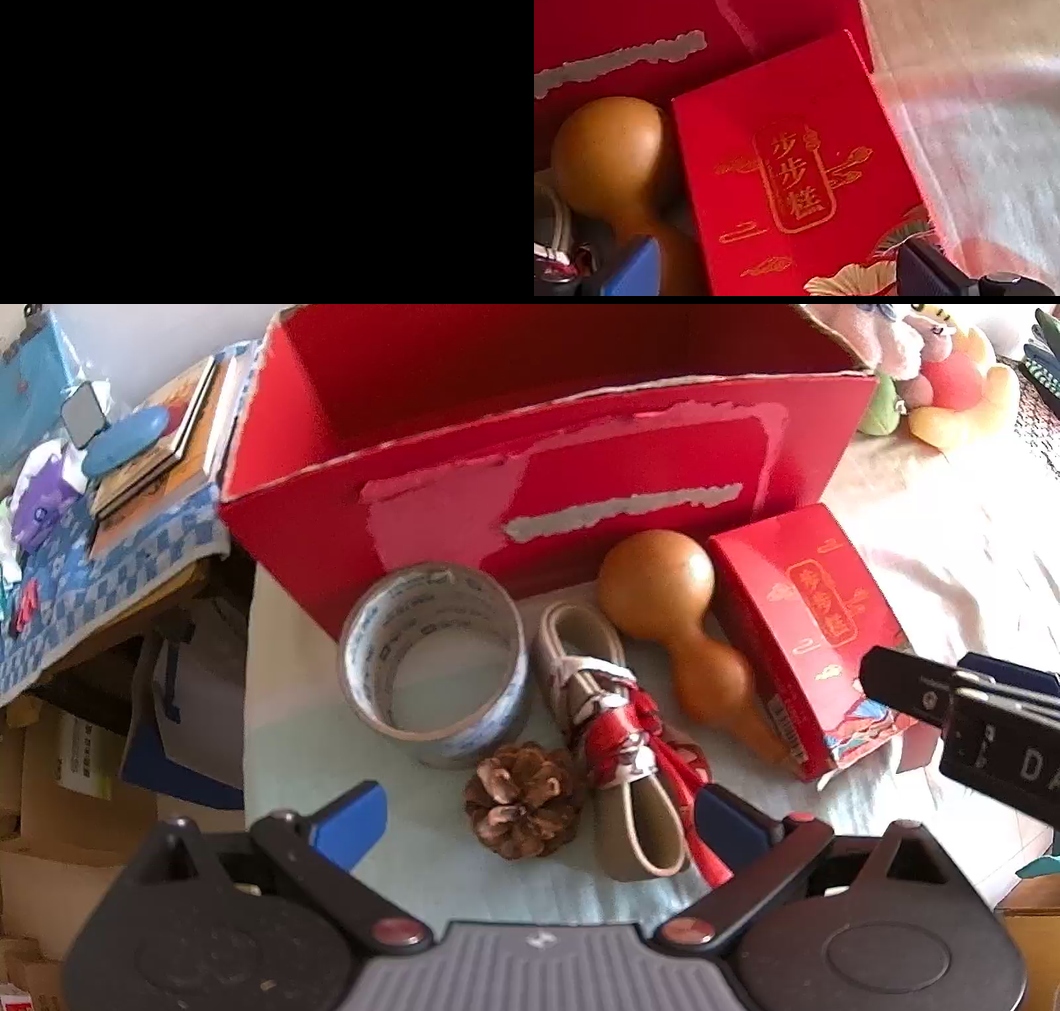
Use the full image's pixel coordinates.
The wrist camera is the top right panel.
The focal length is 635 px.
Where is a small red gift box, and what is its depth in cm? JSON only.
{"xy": [806, 205], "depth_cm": 21.9}
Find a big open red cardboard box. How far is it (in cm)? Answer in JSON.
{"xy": [577, 1], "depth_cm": 23.8}
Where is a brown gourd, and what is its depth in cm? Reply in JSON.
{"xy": [611, 154], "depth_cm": 24.7}
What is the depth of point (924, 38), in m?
0.307
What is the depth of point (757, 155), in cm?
23.8
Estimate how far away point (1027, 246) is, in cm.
23.0
